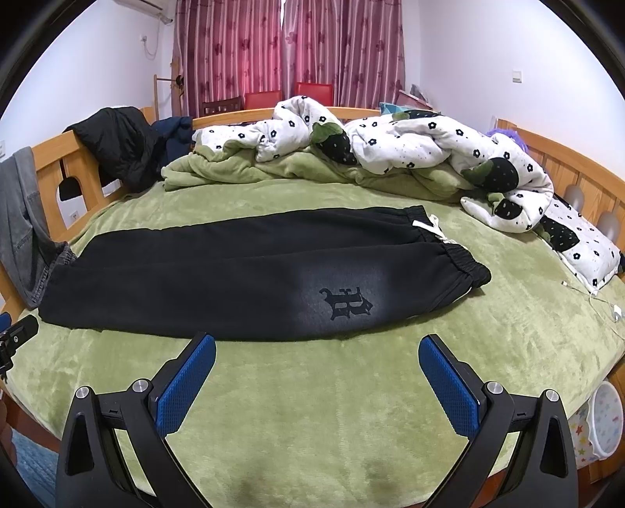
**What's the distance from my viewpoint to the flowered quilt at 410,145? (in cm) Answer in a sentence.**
I'd estimate 61.6 cm.

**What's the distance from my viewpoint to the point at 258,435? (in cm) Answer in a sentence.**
I'd estimate 20.3 cm.

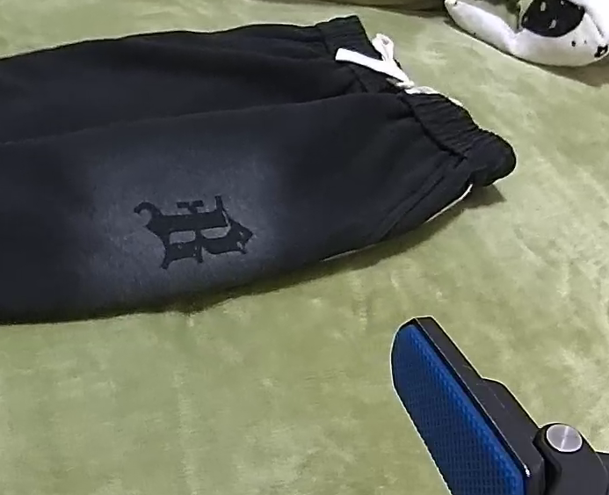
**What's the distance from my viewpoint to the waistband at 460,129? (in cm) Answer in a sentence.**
I'd estimate 44.5 cm.

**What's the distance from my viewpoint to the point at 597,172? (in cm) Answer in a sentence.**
I'd estimate 51.2 cm.

